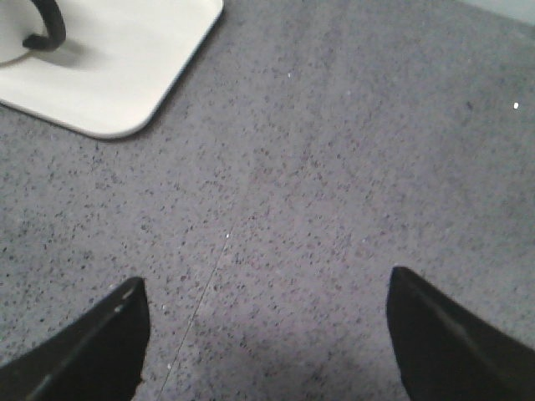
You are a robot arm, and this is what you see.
In the wrist camera view, aligning the jaws with the mug located at [22, 18] takes a move of 18.8 cm to the left and 8.4 cm up.
Projected onto the approach axis, the distance from the fingertips to the mug located at [22, 18] comes to 24.9 cm.
